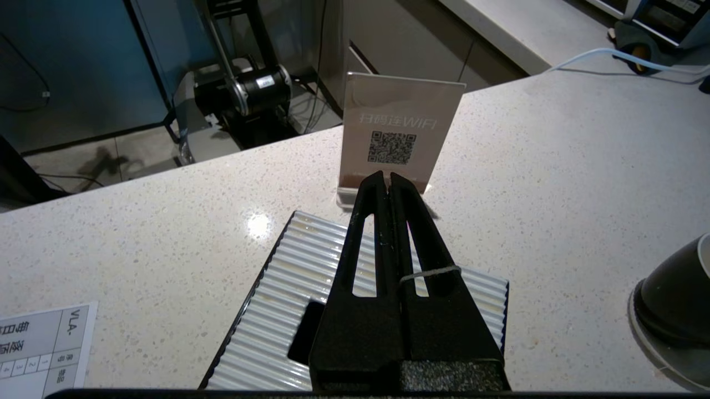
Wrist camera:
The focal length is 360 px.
Along the viewing axis, pixel [520, 54] lies beyond pixel [310, 172] by 10.1 in.
The range from the camera to the cup at [674, 300] is 12.5 in.
The distance between the lens and the black tissue box at [311, 272] is 7.6 in.
